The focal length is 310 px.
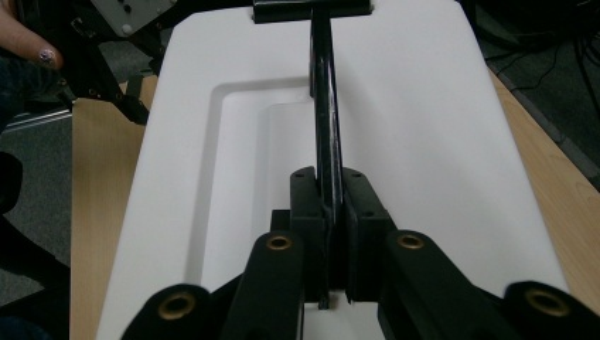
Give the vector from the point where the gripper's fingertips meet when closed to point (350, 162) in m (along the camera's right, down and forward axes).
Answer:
(0.014, -0.012, 0.024)

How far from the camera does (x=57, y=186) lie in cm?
112.1

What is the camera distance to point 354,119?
0.151 meters

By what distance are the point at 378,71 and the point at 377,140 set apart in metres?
0.047

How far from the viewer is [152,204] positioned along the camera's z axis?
128 millimetres

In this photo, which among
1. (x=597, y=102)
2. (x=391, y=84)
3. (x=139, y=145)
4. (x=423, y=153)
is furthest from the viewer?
(x=597, y=102)

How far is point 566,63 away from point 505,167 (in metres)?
1.748

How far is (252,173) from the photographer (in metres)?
0.140

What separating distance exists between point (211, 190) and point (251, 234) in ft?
0.101

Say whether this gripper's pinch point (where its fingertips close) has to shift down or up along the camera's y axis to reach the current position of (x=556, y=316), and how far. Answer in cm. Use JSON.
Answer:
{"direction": "down", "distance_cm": 1.7}

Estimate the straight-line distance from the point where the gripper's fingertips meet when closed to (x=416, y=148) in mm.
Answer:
52

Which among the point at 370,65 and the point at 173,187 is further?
the point at 370,65

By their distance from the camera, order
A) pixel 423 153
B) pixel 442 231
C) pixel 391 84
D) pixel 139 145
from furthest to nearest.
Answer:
1. pixel 139 145
2. pixel 391 84
3. pixel 423 153
4. pixel 442 231

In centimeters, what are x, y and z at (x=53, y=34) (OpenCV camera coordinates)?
(-17.7, -9.8, 22.0)

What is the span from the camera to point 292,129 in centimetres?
15.0

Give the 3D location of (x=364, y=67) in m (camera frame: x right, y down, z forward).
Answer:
(0.036, -0.057, 0.167)

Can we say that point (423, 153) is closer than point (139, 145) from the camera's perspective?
Yes

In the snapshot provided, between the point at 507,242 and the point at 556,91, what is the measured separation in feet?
5.325

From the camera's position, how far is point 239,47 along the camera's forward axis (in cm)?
17.7

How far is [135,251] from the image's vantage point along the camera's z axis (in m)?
0.116

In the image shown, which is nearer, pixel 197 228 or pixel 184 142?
pixel 197 228

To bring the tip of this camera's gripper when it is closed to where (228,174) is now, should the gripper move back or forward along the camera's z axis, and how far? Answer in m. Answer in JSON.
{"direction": "forward", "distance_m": 0.030}

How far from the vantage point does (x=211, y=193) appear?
0.452 feet

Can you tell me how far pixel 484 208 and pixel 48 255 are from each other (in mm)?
663

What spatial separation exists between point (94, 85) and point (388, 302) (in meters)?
0.282

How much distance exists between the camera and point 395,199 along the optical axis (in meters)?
0.121

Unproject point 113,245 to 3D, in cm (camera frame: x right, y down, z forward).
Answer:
(-21.1, 8.6, 34.9)
